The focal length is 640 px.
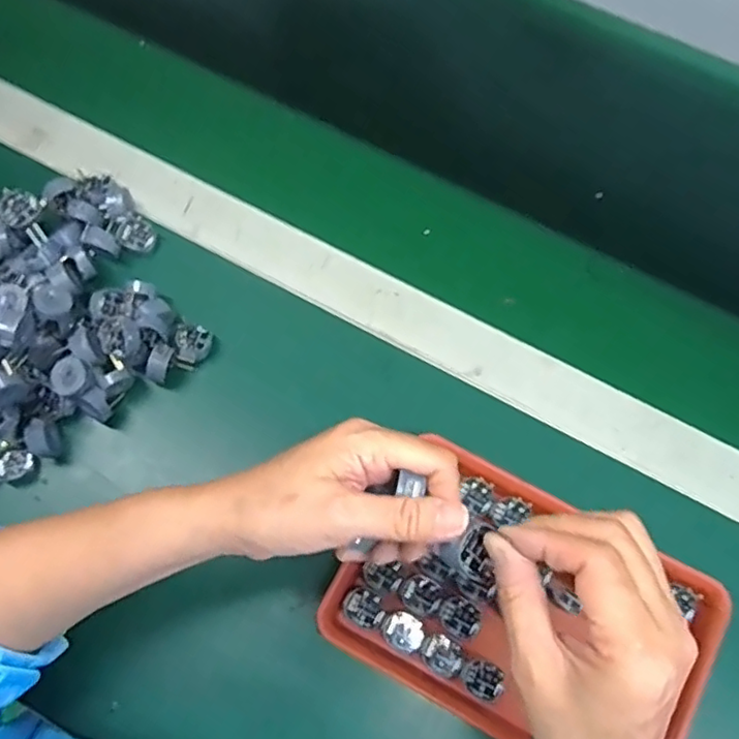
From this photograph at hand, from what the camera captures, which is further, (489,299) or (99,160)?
(489,299)

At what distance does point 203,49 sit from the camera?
102.0 centimetres

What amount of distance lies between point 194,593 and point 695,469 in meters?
0.373

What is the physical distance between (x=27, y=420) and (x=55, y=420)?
0.060 feet

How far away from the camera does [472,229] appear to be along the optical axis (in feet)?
2.253

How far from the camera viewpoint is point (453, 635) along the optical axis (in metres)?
0.413

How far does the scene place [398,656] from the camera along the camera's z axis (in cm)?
41.0

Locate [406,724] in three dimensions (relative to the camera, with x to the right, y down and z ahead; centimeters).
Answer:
(2.4, 23.1, 39.7)

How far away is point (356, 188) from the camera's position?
27.13 inches

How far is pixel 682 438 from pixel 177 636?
393 mm

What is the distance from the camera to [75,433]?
46.9 centimetres

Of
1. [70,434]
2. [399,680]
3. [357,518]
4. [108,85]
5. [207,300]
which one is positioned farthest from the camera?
[108,85]

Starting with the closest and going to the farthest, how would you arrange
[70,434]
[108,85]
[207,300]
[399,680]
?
[399,680] → [70,434] → [207,300] → [108,85]

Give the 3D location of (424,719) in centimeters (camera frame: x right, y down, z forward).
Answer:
(3.6, 22.8, 39.7)

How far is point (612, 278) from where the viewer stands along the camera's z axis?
0.647m

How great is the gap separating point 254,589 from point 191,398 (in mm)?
161

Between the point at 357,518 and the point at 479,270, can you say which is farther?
the point at 479,270

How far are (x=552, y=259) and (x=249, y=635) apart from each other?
47.0 cm

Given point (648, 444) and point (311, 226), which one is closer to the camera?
point (648, 444)

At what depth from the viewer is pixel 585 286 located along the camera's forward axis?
2.167 feet

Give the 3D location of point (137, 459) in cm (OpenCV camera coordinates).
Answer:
(-17.8, 6.9, 48.2)

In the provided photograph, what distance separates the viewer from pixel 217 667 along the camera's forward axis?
0.409 metres

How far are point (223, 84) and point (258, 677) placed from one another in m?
0.534
